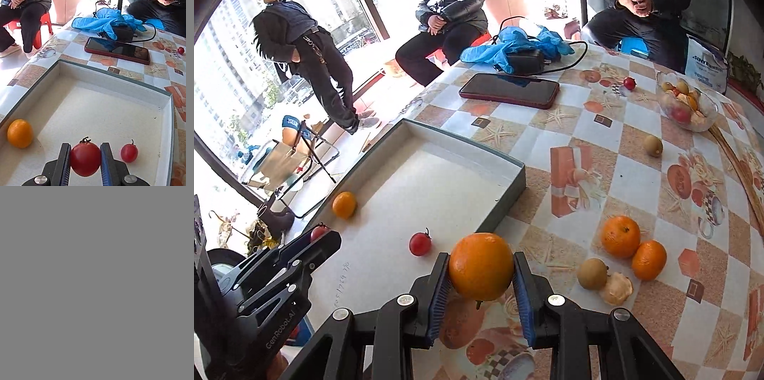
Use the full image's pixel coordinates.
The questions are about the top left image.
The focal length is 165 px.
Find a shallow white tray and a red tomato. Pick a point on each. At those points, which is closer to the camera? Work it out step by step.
Shallow white tray: at (168, 138), depth ≈ 19.8 cm
Red tomato: at (85, 159), depth ≈ 10.7 cm
Depths: 10.7 < 19.8
Answer: red tomato
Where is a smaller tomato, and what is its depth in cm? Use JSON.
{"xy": [129, 152], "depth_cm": 18.9}
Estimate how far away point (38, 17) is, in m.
1.130
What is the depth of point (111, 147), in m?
0.210
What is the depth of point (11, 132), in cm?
18.1
